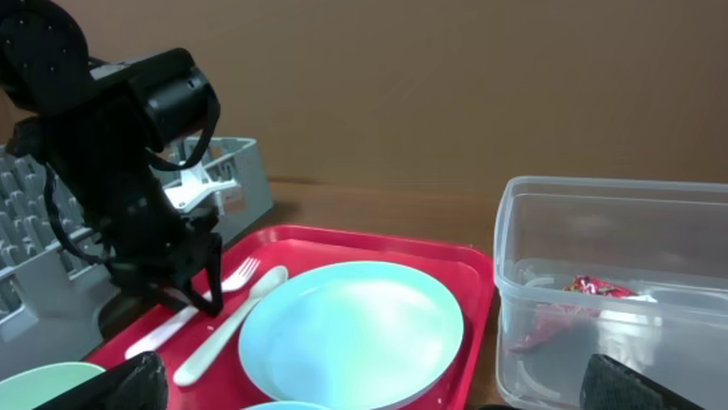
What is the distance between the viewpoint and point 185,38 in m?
0.70

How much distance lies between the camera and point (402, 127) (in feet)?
2.04

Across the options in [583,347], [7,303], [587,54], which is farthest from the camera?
[587,54]

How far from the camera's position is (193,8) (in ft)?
2.20

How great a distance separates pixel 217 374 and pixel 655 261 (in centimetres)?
39.2

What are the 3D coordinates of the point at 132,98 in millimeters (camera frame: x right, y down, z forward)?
(-147, -68, 280)

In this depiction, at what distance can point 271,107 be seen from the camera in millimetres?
690

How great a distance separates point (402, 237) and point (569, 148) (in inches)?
9.64

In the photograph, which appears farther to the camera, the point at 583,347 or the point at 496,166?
the point at 496,166

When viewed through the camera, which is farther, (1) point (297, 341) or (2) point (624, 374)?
(1) point (297, 341)

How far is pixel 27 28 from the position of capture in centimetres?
25.1

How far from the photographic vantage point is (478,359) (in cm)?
33.4

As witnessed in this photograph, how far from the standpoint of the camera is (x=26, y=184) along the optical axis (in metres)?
0.66

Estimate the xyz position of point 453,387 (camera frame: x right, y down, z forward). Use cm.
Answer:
(6.5, 13.3, 31.0)

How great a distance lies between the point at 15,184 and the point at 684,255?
2.800 ft

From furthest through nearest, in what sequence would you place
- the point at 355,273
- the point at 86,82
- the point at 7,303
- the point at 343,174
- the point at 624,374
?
1. the point at 343,174
2. the point at 355,273
3. the point at 7,303
4. the point at 86,82
5. the point at 624,374

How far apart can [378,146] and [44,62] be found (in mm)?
445

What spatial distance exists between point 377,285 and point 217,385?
0.17 m

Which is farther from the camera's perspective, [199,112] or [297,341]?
[297,341]

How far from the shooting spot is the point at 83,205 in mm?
308

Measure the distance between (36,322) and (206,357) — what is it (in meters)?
0.14

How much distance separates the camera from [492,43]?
53.4cm

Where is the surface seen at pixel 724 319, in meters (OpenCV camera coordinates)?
(0.182, 0.058, 0.210)
